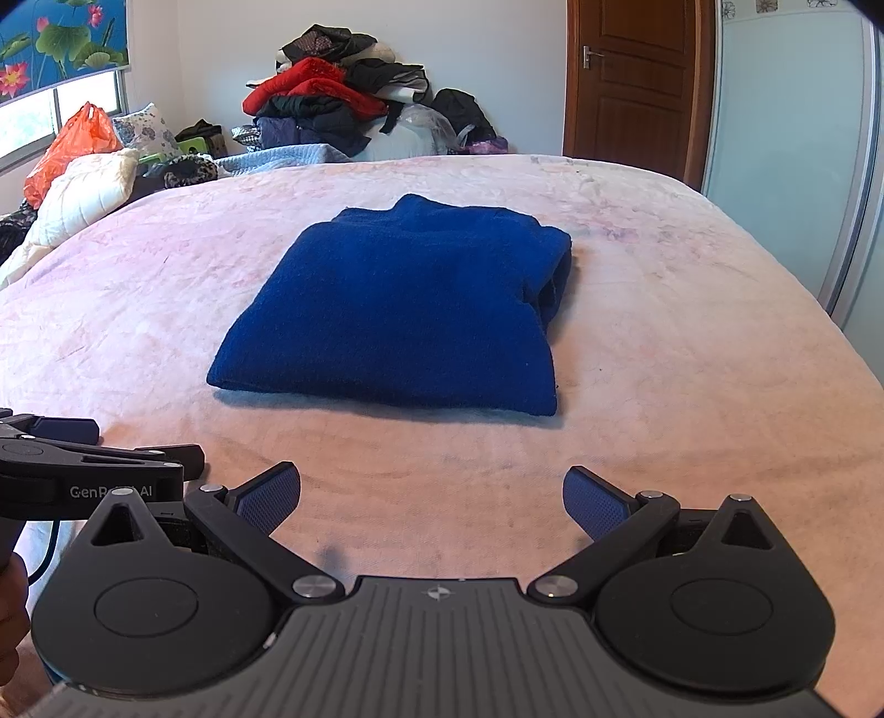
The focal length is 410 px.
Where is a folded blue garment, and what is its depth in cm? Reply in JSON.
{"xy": [403, 309], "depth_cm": 22.7}
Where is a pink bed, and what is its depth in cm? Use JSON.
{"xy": [690, 343], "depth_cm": 24.9}
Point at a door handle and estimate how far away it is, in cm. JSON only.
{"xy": [589, 54], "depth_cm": 167.3}
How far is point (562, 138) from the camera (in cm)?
207.1
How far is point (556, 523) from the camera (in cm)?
15.8
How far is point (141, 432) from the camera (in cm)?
19.9
